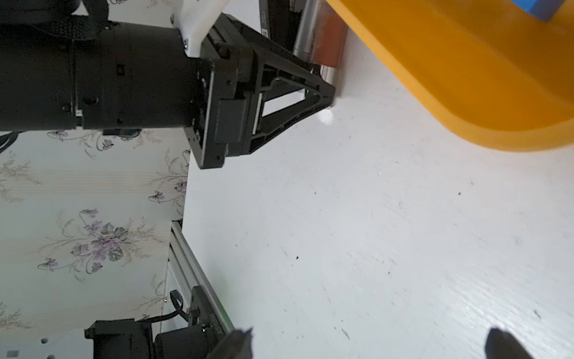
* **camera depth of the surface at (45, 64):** 7.6 inches
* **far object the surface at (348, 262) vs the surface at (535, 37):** the surface at (348, 262)
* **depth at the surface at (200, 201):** 24.6 inches
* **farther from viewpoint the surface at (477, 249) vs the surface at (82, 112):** the surface at (82, 112)
